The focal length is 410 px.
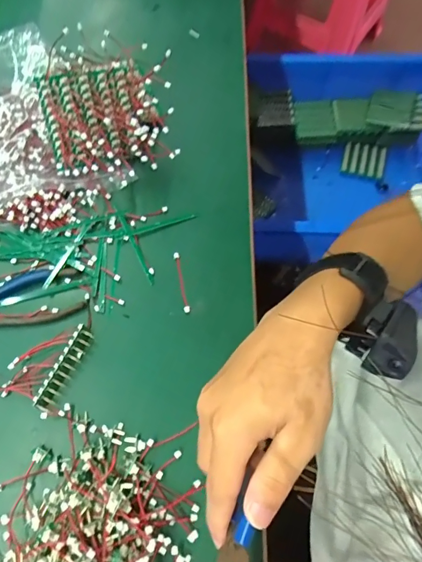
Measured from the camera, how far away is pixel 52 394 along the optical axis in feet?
1.059

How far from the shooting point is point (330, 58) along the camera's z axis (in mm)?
853

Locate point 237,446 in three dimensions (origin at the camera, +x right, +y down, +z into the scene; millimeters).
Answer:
(15, 94, 235)

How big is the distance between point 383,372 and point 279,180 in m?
0.631

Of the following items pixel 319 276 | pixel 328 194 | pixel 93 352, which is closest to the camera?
pixel 319 276

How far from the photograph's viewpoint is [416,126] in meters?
0.907

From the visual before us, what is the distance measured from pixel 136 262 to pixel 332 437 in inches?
11.47

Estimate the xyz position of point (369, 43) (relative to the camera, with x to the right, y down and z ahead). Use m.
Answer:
(0.738, -1.113, 2.006)

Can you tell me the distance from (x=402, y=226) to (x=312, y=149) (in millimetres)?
562

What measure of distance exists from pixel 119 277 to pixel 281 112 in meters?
0.652

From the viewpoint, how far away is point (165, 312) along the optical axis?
1.201 ft

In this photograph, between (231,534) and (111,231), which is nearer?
(231,534)

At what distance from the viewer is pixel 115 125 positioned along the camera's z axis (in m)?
0.396

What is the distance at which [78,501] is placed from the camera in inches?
11.18

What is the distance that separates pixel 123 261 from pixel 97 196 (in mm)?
80

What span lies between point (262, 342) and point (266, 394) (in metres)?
0.038

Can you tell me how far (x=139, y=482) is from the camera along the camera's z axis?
30.7 cm

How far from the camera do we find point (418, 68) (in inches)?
36.25

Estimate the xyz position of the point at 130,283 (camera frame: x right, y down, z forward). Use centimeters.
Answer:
(-7.4, 0.2, 37.2)

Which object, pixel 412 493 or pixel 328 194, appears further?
pixel 328 194

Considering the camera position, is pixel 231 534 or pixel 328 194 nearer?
pixel 231 534

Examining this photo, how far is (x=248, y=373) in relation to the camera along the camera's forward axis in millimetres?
253

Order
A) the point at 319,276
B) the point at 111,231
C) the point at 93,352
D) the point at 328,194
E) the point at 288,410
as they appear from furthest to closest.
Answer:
the point at 328,194 → the point at 111,231 → the point at 93,352 → the point at 319,276 → the point at 288,410
